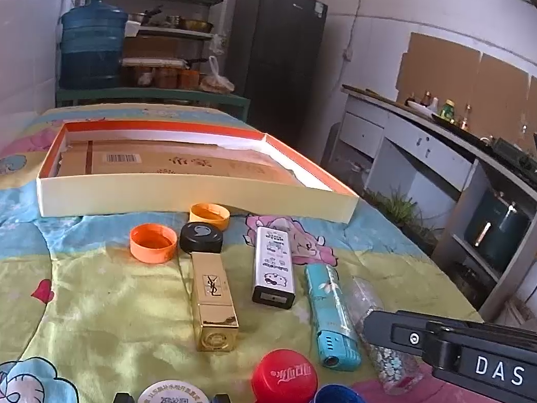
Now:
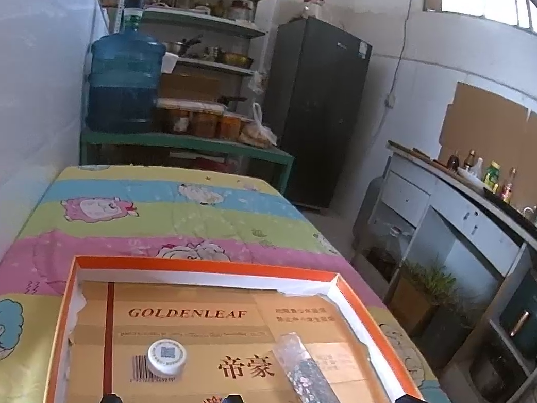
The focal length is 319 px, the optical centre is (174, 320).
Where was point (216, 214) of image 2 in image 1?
[172, 120]
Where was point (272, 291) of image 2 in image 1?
[213, 145]
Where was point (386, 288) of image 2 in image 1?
hidden
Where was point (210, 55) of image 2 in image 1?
[171, 23]
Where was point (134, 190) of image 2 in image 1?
[105, 113]
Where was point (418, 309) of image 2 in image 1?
hidden
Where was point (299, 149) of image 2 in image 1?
[258, 98]
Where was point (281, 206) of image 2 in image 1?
[229, 120]
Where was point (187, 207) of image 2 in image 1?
[148, 117]
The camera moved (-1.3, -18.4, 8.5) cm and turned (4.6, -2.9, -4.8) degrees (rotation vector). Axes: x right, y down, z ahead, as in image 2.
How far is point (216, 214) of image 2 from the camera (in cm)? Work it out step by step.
Match in image 1: (172, 120)
Lens distortion: too large to triangulate
Estimated depth ~ 49.9 cm
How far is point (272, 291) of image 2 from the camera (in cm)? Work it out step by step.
Match in image 1: (213, 145)
Lens distortion: too large to triangulate
Estimated depth ~ 34.8 cm
